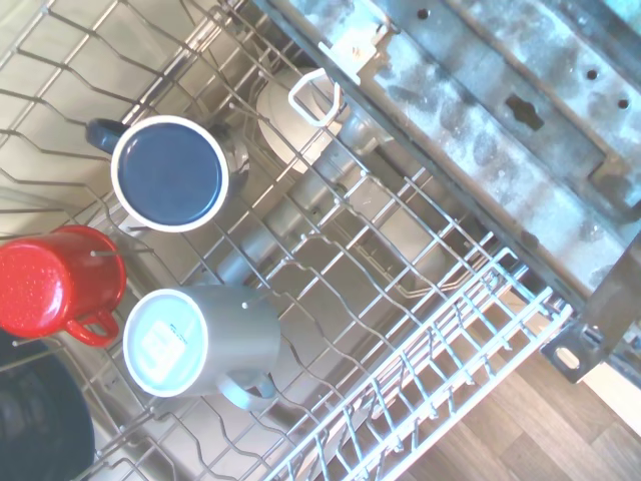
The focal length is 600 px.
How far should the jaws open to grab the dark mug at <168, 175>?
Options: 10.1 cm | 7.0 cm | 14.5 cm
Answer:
10.1 cm
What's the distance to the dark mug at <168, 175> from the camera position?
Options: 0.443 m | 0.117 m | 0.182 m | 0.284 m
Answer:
0.443 m
